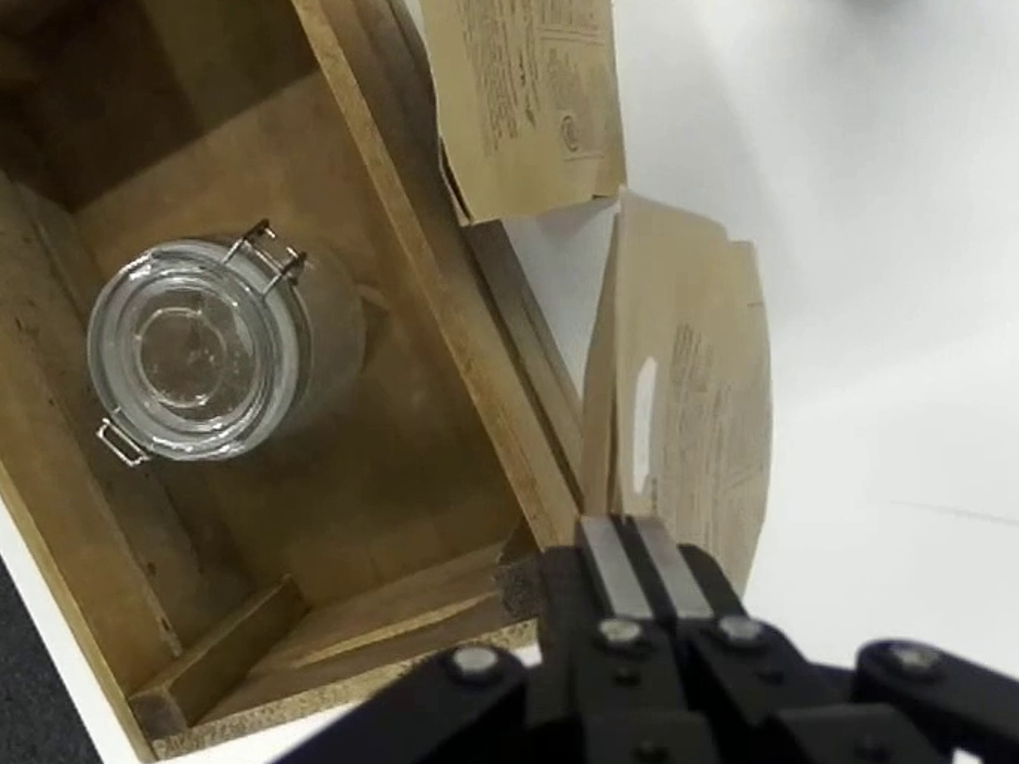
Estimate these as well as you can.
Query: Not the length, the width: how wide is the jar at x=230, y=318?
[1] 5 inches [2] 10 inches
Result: 1
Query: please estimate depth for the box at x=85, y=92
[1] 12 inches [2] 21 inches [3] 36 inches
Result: 2
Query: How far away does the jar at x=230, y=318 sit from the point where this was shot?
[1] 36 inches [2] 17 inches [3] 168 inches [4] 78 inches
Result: 2
